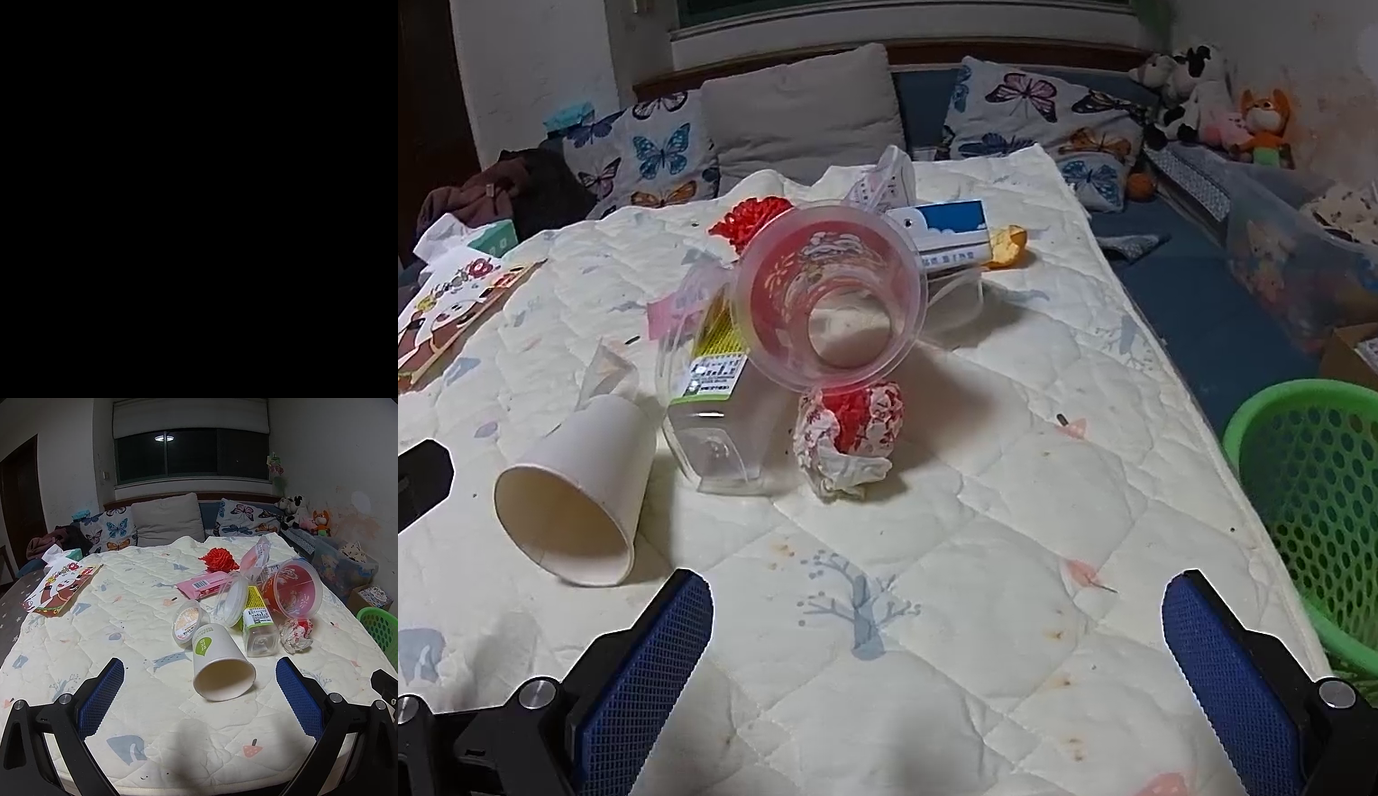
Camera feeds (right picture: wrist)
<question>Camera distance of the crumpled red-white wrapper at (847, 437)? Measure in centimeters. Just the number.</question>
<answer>25.3</answer>
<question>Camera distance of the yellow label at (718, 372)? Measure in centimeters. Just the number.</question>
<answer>26.7</answer>
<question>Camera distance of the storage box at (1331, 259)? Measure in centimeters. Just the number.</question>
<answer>69.0</answer>
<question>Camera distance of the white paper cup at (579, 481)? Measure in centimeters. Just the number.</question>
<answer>20.6</answer>
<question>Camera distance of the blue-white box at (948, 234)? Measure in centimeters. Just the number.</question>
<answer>32.5</answer>
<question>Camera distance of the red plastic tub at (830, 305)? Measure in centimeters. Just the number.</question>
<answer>28.4</answer>
